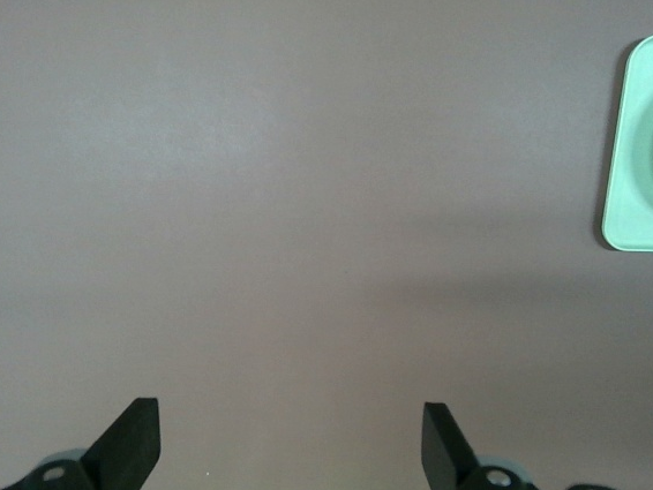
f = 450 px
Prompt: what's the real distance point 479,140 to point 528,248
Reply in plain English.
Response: It comes to 161 mm.

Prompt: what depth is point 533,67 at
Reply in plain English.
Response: 570 mm from the camera.

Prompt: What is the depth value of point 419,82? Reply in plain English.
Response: Estimated at 575 mm.

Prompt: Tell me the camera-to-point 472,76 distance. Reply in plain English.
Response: The camera is 573 mm from point 472,76.

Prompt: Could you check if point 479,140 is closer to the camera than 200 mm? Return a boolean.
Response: False

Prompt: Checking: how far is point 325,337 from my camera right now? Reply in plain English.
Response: About 631 mm.

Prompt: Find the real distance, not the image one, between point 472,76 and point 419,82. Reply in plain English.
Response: Best guess: 67 mm.

